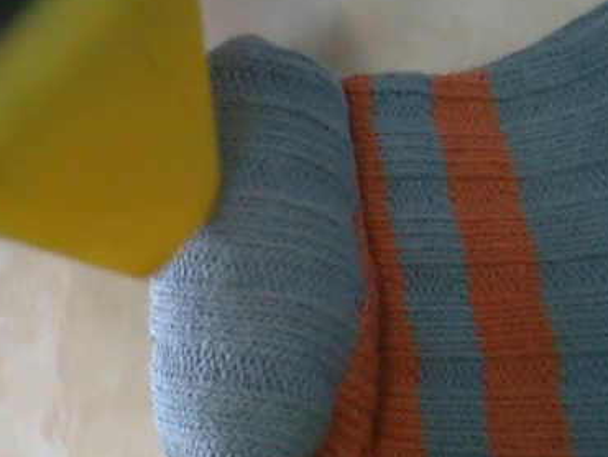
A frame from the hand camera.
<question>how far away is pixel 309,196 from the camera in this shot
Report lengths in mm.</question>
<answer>Around 87 millimeters</answer>
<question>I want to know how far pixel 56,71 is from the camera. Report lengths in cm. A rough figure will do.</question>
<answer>Around 5 centimeters</answer>
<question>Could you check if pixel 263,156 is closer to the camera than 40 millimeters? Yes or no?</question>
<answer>No</answer>
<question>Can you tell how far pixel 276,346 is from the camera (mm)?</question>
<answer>Around 80 millimeters</answer>
